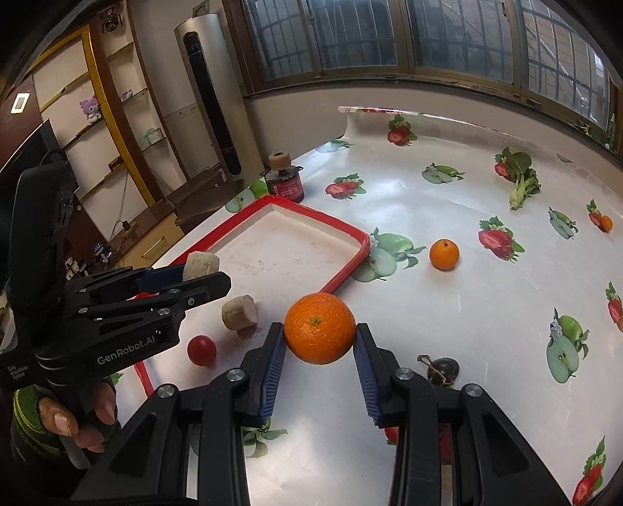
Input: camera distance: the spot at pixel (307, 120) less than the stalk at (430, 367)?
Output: no
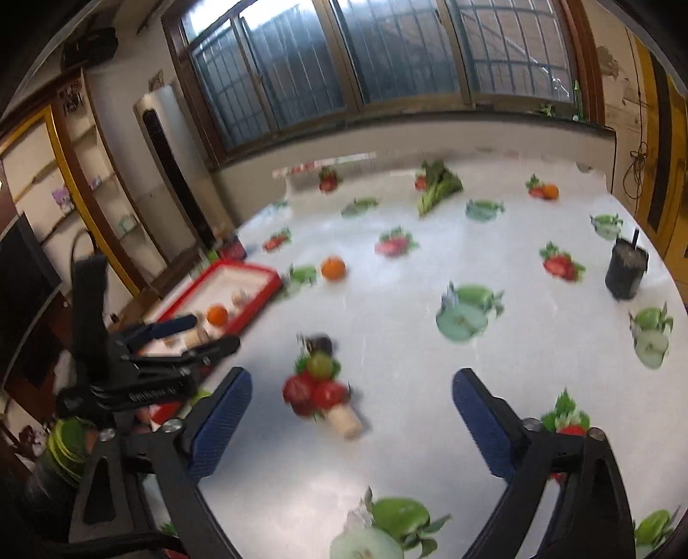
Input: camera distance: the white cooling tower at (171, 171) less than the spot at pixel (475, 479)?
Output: no
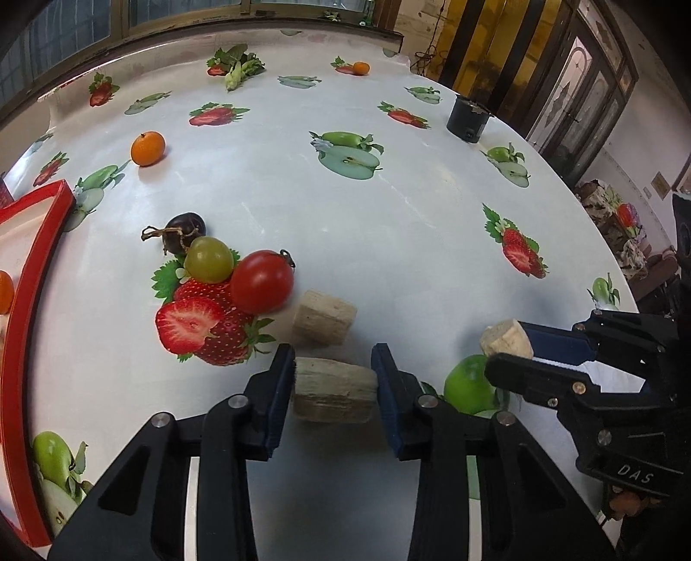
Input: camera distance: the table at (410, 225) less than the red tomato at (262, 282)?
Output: no
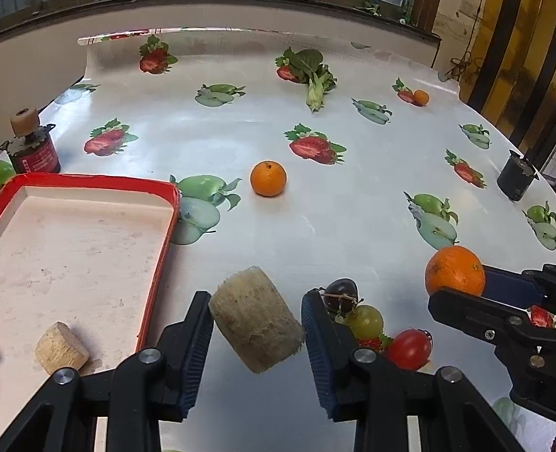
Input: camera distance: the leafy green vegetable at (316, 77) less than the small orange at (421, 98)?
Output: yes
